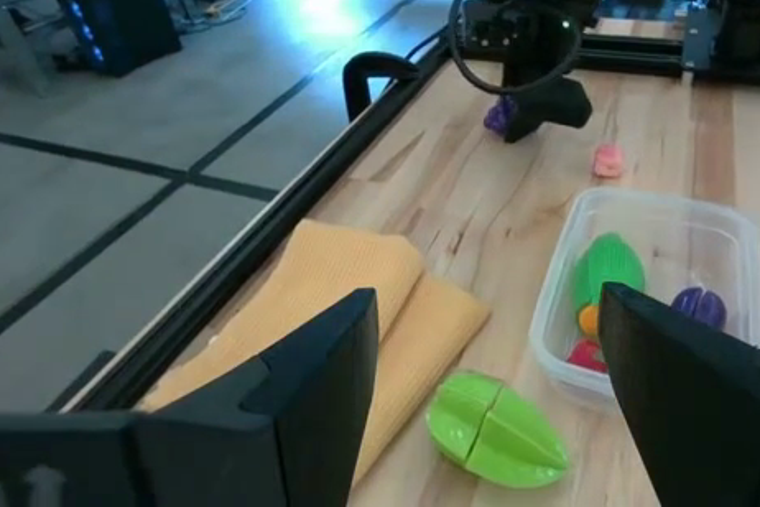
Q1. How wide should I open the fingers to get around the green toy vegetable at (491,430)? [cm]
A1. Somewhere near 5 centimeters.

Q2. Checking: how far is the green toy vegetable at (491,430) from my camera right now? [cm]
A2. Estimated at 28 centimeters.

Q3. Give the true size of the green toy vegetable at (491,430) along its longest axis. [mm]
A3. Maybe 77 millimeters.

